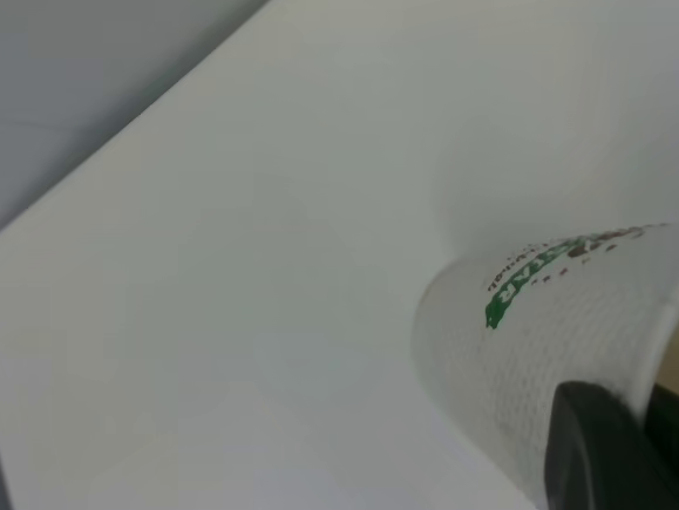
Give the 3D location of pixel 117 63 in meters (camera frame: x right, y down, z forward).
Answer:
(-0.144, -0.124, 0.473)

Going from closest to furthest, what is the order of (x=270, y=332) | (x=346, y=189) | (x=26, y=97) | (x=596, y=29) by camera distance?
1. (x=596, y=29)
2. (x=346, y=189)
3. (x=270, y=332)
4. (x=26, y=97)

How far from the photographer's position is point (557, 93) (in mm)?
323

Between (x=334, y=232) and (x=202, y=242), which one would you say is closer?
(x=334, y=232)

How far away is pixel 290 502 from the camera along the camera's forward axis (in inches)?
16.19

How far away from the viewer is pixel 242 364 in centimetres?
42.9

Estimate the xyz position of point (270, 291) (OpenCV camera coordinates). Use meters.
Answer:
(-0.040, 0.021, 0.416)

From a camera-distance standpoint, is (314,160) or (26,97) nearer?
(314,160)

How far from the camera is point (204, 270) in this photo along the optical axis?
443mm

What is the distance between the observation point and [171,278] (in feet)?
1.51

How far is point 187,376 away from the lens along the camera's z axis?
1.489ft

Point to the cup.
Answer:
[538, 323]

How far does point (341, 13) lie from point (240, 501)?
28.7 centimetres

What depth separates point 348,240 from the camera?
15.21 inches

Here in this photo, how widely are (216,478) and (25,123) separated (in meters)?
0.27

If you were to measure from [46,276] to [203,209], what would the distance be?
0.535 ft

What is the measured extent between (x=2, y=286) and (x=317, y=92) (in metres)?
0.32

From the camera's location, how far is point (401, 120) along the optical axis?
0.37 metres
